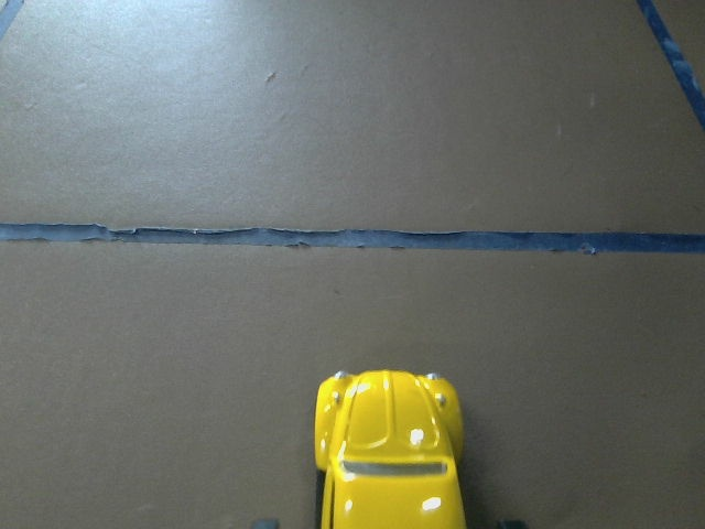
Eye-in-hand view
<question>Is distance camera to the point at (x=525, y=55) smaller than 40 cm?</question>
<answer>Yes</answer>
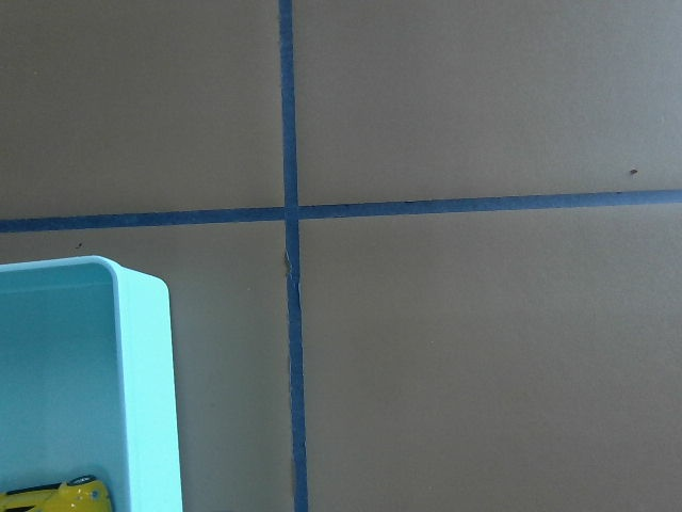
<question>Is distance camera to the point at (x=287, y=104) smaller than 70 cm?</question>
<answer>Yes</answer>
